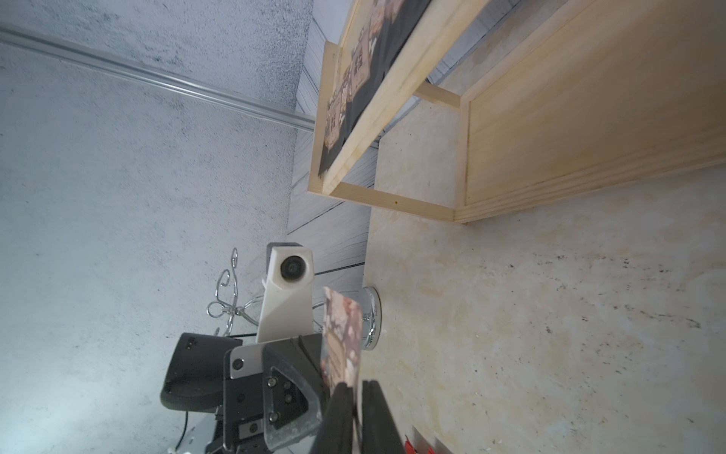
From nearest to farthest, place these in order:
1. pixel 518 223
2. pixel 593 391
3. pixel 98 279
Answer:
pixel 593 391
pixel 518 223
pixel 98 279

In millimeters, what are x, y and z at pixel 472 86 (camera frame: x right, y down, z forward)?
(159, -200, 351)

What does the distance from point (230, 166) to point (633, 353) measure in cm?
78.8

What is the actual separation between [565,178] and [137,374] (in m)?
0.879

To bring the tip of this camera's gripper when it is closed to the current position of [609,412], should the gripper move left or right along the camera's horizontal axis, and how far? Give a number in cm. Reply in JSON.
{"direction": "right", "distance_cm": 19.2}

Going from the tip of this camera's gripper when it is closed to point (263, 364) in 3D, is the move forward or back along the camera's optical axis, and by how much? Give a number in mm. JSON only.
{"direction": "forward", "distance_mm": 87}

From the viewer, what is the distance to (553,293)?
0.799 feet

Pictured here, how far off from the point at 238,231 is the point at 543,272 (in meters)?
0.675

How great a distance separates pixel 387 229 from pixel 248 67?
0.459 m

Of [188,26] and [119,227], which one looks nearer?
[188,26]

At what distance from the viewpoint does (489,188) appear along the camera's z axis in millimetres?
306

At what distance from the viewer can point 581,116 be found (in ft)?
0.719

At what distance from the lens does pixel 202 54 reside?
537 millimetres

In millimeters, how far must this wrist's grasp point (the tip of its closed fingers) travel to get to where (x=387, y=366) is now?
479

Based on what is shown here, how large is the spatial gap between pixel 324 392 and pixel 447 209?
0.284 meters

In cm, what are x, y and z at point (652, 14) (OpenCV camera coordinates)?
(21.3, -15.4, 18.5)

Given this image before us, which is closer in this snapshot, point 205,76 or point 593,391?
point 593,391

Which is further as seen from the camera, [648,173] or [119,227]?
[119,227]

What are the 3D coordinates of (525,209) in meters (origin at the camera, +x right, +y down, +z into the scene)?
(0.185, -0.033, 0.280)

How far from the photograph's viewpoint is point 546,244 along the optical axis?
0.255 metres

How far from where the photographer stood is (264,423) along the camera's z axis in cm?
17.0

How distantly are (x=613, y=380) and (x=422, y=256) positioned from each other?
285mm

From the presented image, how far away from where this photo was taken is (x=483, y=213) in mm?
313

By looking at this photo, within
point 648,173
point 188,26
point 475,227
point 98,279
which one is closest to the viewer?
point 648,173

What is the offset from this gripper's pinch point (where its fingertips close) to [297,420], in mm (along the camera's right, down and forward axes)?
(-36, 47, 54)

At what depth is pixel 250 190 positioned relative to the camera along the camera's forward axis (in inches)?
27.70

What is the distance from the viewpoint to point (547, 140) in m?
0.246
